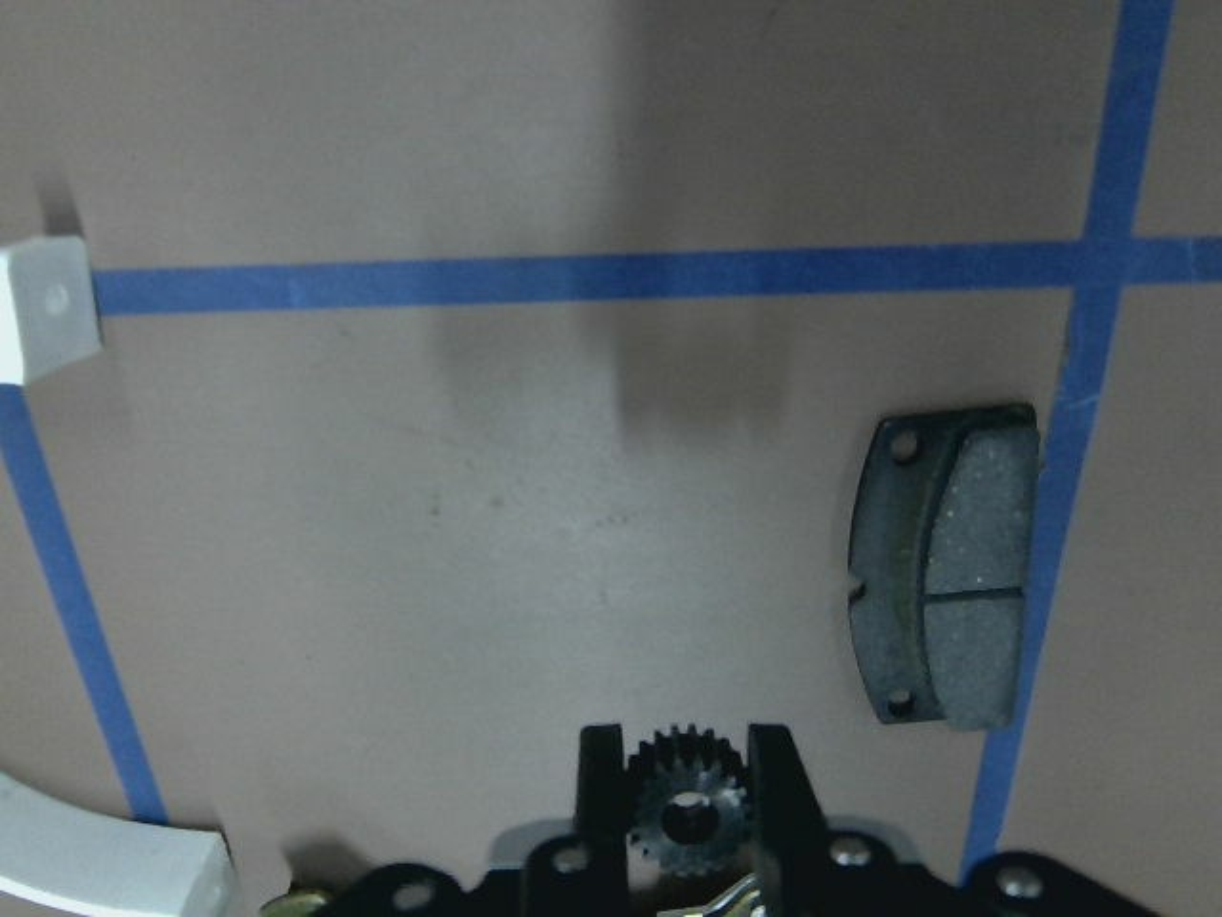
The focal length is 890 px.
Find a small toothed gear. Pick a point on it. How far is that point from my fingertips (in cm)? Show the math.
Where the fingertips would meet: pixel (684, 779), depth ≈ 16.0 cm
Small toothed gear: pixel (684, 774), depth ≈ 13.9 cm
Forward = object depth − fingertip depth = 13.9 − 16.0 = -2.1 cm
Right of the fingertips ≈ -0.2 cm
Down from the fingertips ≈ -0.8 cm
Total distance = √(forward² + right² + down²) = √((-2.1)² + (-0.2)² + (-0.8)²) = 2.3 cm
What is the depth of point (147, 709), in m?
0.242
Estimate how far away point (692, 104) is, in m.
0.175
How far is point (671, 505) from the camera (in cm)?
21.3
